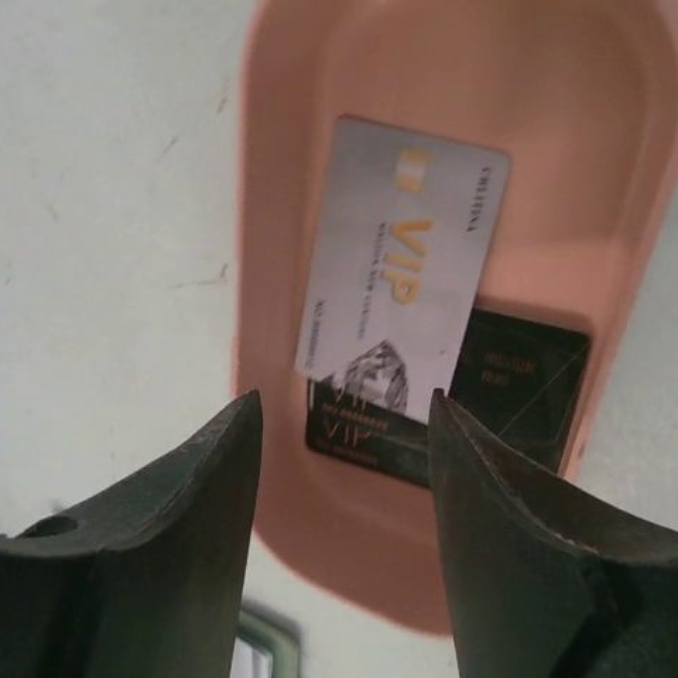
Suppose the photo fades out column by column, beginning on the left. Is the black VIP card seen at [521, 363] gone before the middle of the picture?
no
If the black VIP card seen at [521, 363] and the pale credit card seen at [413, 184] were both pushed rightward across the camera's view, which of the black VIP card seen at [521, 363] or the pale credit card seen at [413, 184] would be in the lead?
the black VIP card
